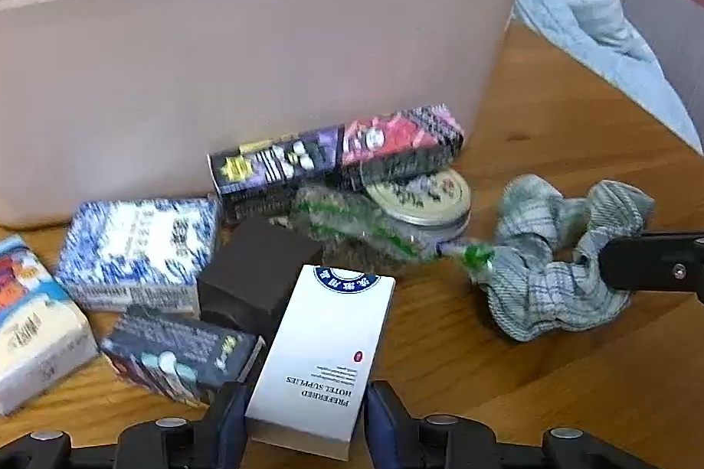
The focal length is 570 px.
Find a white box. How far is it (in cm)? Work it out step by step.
Position in the image: (306, 402)
Opposite edges: (272, 345), (369, 371)
Size in pixels = sqrt((369 - 272)^2 + (371 - 345)^2) = 100 px
True size: about 2.7 cm
Depth = focal length * true size / size in pixels = 570 * 2.7 / 100 = 15.4 cm
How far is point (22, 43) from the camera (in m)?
0.178
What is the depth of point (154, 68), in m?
0.204
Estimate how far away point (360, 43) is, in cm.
22.6
